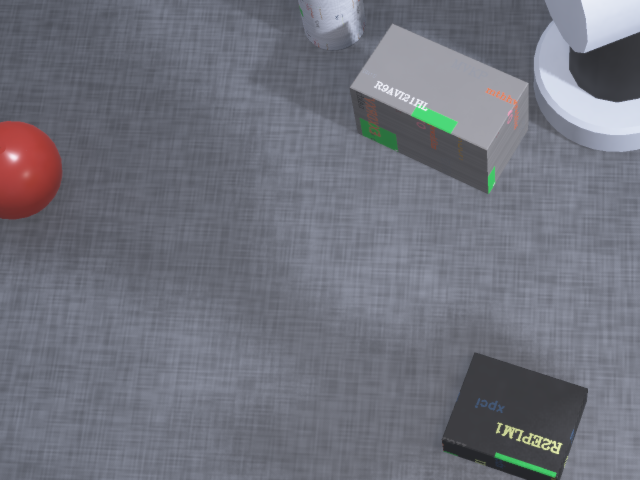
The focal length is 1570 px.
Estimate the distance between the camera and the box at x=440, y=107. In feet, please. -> The box at x=440, y=107 sits about 4.0 feet away.
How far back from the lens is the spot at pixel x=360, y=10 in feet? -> Looks like 4.3 feet.
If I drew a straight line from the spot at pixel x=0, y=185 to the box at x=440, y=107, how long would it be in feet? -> Close to 1.2 feet.
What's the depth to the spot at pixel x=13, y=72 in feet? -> It's roughly 4.5 feet from the lens.
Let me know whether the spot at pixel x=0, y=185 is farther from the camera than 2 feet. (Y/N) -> Y
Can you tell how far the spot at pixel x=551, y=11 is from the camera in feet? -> The spot at pixel x=551, y=11 sits about 3.9 feet away.
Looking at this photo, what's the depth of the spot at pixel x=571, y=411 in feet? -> Roughly 3.7 feet.
